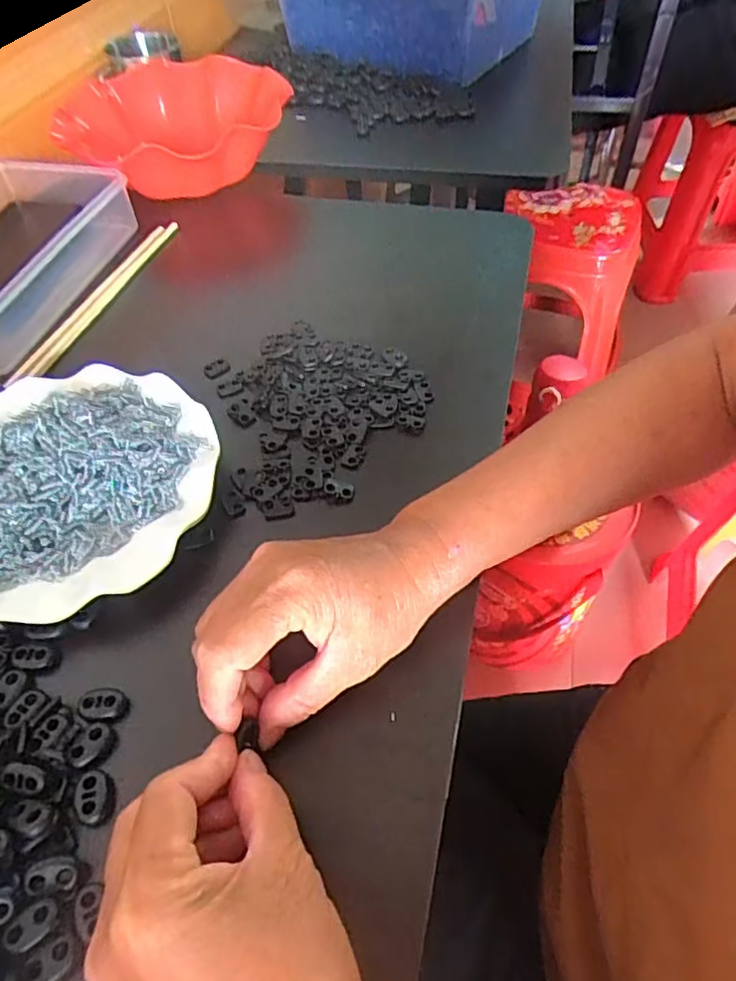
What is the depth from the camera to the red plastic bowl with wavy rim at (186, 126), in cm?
65.0
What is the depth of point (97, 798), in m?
0.270
